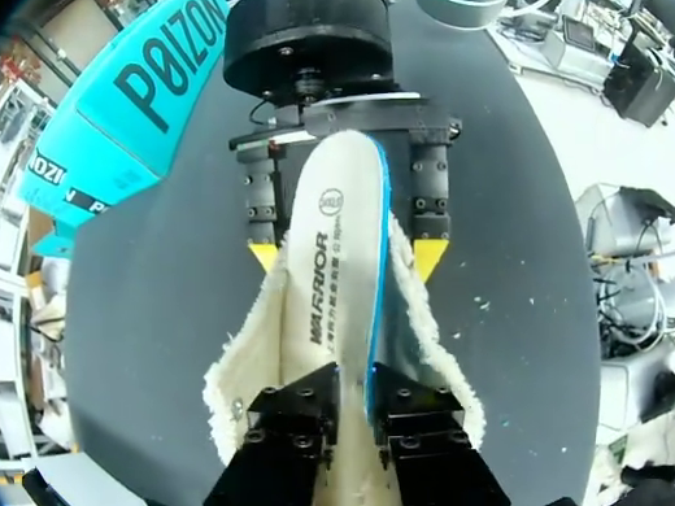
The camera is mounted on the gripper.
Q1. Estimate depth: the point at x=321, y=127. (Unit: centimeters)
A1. 14

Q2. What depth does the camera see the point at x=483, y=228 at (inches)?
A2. 7

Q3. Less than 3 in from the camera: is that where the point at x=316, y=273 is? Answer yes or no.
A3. no

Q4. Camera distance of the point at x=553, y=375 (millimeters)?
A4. 135

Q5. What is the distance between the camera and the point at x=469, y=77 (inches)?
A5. 9

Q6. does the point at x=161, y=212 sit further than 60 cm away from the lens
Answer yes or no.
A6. no

